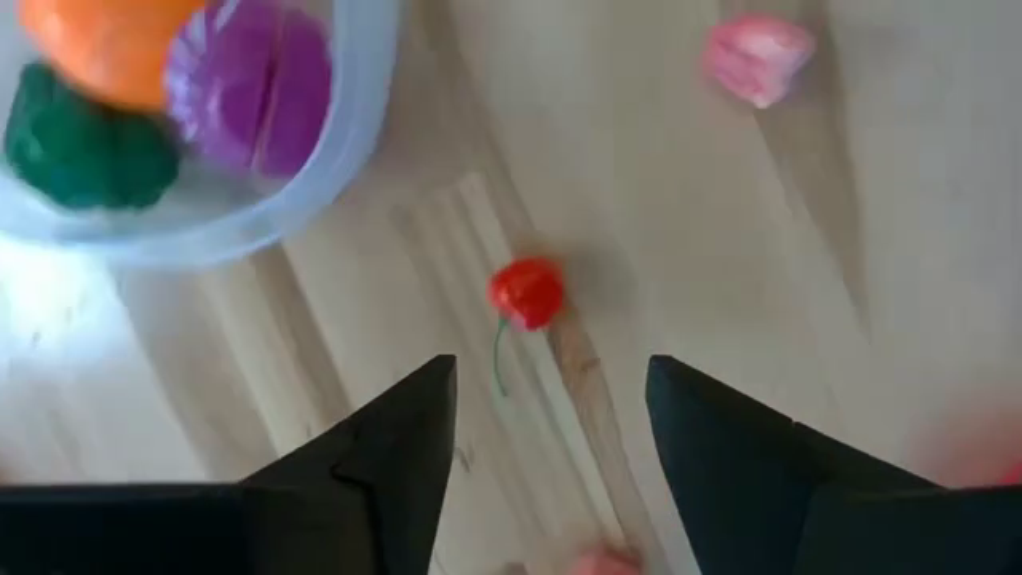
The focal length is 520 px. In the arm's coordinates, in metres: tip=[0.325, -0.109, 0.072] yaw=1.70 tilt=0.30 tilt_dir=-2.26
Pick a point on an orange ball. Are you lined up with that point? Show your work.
Orange ball: at (101, 39)
Spot straight below the gripper: (590, 316)
Gap right in the picture ≈ -0.143 m
Gap up in the picture ≈ 0.090 m
Picture right, in the arm's axes = (cos(yaw), sin(yaw)) = (cos(1.70), sin(1.70)) = (-0.129, 0.992)
Picture up, in the arm's axes = (-sin(yaw), cos(yaw)) = (-0.992, -0.129)
Move = gap right * picture right + gap up * picture up = -0.143 * (-0.129, 0.992) + 0.090 * (-0.992, -0.129) = (-0.071, -0.153) m
Goal = tip + move = (0.325, -0.109) + (-0.071, -0.153) = (0.254, -0.262) m
Length of the move = sqrt((-0.071)^2 + (-0.153)^2) = 0.169 m
Lined up (within 0.02 m)? 0.169 >= 0.02, so no
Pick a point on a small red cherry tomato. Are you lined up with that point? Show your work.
Small red cherry tomato: at (527, 285)
Spot straight below the gripper: (590, 316)
Gap right in the picture ≈ -0.020 m
Gap up in the picture ≈ 0.013 m
Picture right, in the arm's axes = (cos(yaw), sin(yaw)) = (cos(1.70), sin(1.70)) = (-0.129, 0.992)
Picture up, in the arm's axes = (-sin(yaw), cos(yaw)) = (-0.992, -0.129)
Move = gap right * picture right + gap up * picture up = -0.020 * (-0.129, 0.992) + 0.013 * (-0.992, -0.129) = (-0.010, -0.022) m
Goal = tip + move = (0.325, -0.109) + (-0.010, -0.022) = (0.315, -0.131) m
Length of the move = sqrt((-0.010)^2 + (-0.022)^2) = 0.024 m
Lined up (within 0.02 m)? 0.024 >= 0.02, so no
